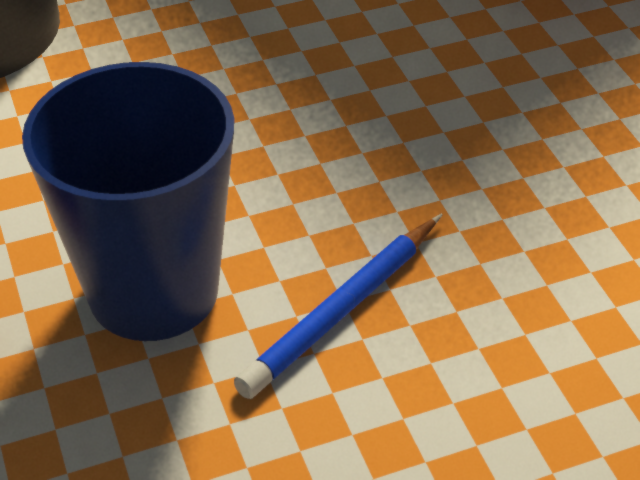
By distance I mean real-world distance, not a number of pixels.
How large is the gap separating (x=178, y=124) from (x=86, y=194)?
7.3cm

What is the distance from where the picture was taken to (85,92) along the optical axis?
0.464 meters

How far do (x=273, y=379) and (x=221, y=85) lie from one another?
0.186 m

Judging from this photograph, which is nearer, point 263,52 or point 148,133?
point 148,133

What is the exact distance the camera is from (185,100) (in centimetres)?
46.9

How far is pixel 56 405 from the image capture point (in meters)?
0.464

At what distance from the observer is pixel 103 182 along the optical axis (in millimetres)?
491

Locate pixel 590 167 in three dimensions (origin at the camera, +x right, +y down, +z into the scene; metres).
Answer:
(0.124, -0.033, 0.557)

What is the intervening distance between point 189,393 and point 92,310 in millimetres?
56

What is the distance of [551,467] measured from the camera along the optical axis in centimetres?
44.5

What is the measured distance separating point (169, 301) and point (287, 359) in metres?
0.051

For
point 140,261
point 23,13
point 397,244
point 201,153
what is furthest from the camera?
point 23,13

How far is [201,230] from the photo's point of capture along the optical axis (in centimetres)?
44.6

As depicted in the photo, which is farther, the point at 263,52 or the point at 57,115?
the point at 263,52

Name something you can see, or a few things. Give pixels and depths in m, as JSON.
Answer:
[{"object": "cup", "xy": [129, 149], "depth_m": 0.487}]

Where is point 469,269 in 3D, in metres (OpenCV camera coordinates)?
(0.063, 0.012, 0.513)

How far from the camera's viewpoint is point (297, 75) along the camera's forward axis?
604 millimetres

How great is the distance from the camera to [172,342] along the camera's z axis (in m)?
0.486
